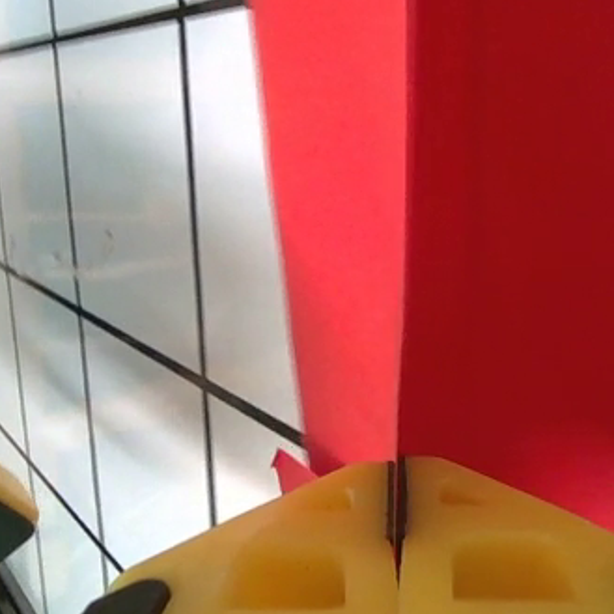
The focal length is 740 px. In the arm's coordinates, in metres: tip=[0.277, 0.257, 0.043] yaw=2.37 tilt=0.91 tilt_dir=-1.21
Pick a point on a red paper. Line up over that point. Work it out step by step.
Red paper: at (558, 366)
Spot straight below the gripper: (545, 438)
Error right in the image: about 0.002 m
Error up in the image: about 0.012 m
Image right, in the arm's axes = (cos(yaw), sin(yaw)) = (cos(2.37), sin(2.37)) = (-0.717, 0.697)
Image up, in the arm's axes = (-sin(yaw), cos(yaw)) = (-0.697, -0.717)
Move = error right * image right + error up * image up = 0.002 * (-0.717, 0.697) + 0.012 * (-0.697, -0.717) = (-0.010, -0.007) m
New position = tip + move = (0.277, 0.257) + (-0.010, -0.007) = (0.267, 0.250) m
Distance to move = sqrt((-0.010)^2 + (-0.007)^2) = 0.012 m
Lined up before the move (within 0.02 m)? 0.012 < 0.02, so yes
